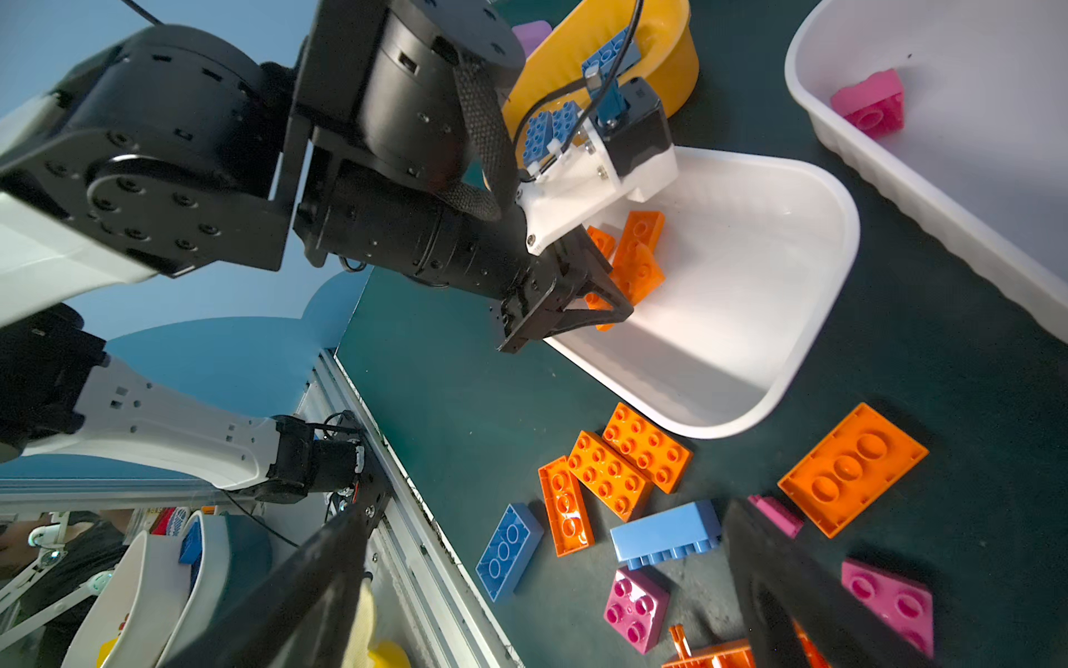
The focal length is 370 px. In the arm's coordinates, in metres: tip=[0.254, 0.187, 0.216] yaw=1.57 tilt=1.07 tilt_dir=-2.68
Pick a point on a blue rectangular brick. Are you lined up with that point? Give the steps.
Blue rectangular brick: pixel (680, 532)
Where the gripper would land if lowered straight down: (736, 505)
Offset right in the image ≈ -0.029 m
Offset up in the image ≈ -0.014 m
Image right, in the arm's axes = (cos(yaw), sin(yaw)) = (cos(1.57), sin(1.57)) = (0.001, 1.000)
Image up, in the arm's axes = (-sin(yaw), cos(yaw)) = (-1.000, 0.001)
Move = offset right × image right + offset up × image up = -0.029 × (0.001, 1.000) + (-0.014) × (-1.000, 0.001) = (0.014, -0.029) m
Target = tip + move = (0.254, 0.187) + (0.014, -0.029) = (0.268, 0.158) m
Length of the move = √(0.014² + (-0.029)²) = 0.032 m
Lined up (within 0.02 m)? 0.032 ≥ 0.02, so no
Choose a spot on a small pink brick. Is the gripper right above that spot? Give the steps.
Small pink brick: pixel (899, 599)
Where the gripper would land if lowered straight down: (736, 505)
Offset right in the image ≈ 0.066 m
Offset up in the image ≈ -0.036 m
Image right, in the arm's axes = (cos(yaw), sin(yaw)) = (cos(1.57), sin(1.57)) = (0.001, 1.000)
Image up, in the arm's axes = (-sin(yaw), cos(yaw)) = (-1.000, 0.001)
Move = offset right × image right + offset up × image up = 0.066 × (0.001, 1.000) + (-0.036) × (-1.000, 0.001) = (0.036, 0.066) m
Target = tip + move = (0.254, 0.187) + (0.036, 0.066) = (0.290, 0.253) m
Length of the move = √(0.036² + 0.066²) = 0.075 m
Lined up (within 0.02 m)? 0.075 ≥ 0.02, so no
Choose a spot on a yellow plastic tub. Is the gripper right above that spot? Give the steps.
Yellow plastic tub: pixel (665, 65)
Where the gripper would land if lowered straight down: (736, 505)
Offset right in the image ≈ 0.026 m, after correcting for the viewing angle (in raw pixels, the point is left of the landing spot)
Offset up in the image ≈ 0.308 m
Image right, in the arm's axes = (cos(yaw), sin(yaw)) = (cos(1.57), sin(1.57)) = (0.001, 1.000)
Image up, in the arm's axes = (-sin(yaw), cos(yaw)) = (-1.000, 0.001)
Move = offset right × image right + offset up × image up = 0.026 × (0.001, 1.000) + 0.308 × (-1.000, 0.001) = (-0.308, 0.026) m
Target = tip + move = (0.254, 0.187) + (-0.308, 0.026) = (-0.054, 0.213) m
Length of the move = √((-0.308)² + 0.026²) = 0.309 m
Lined up (within 0.02 m)? 0.309 ≥ 0.02, so no
